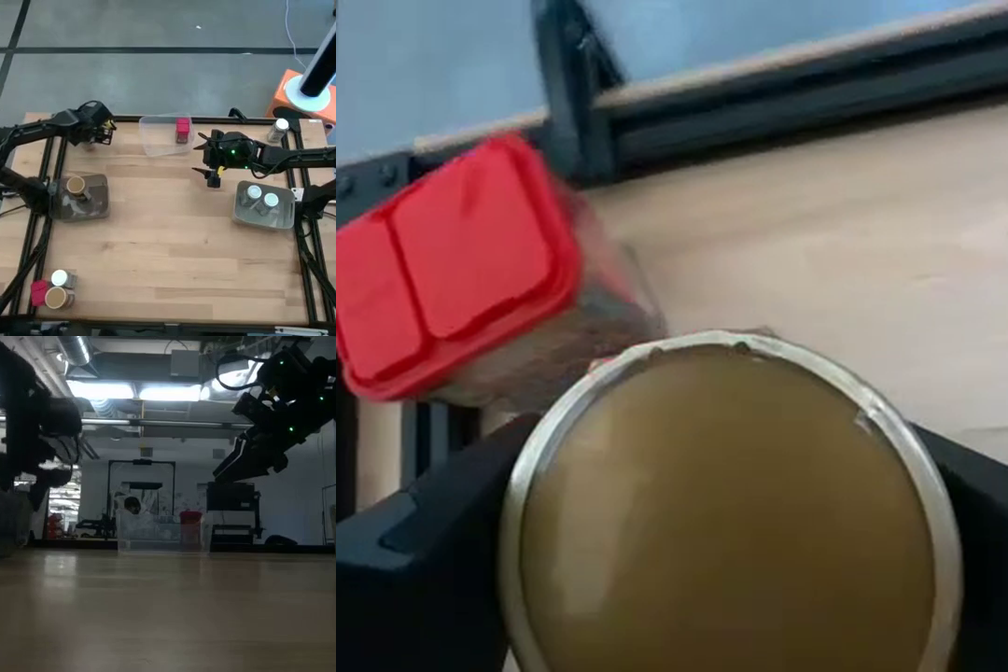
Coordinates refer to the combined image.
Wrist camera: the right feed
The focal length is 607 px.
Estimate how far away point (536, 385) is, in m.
0.188
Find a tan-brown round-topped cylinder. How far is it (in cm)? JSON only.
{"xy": [727, 508], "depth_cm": 7.6}
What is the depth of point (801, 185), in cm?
20.1
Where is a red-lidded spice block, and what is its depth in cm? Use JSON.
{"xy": [462, 262], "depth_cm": 13.9}
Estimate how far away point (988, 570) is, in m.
0.077
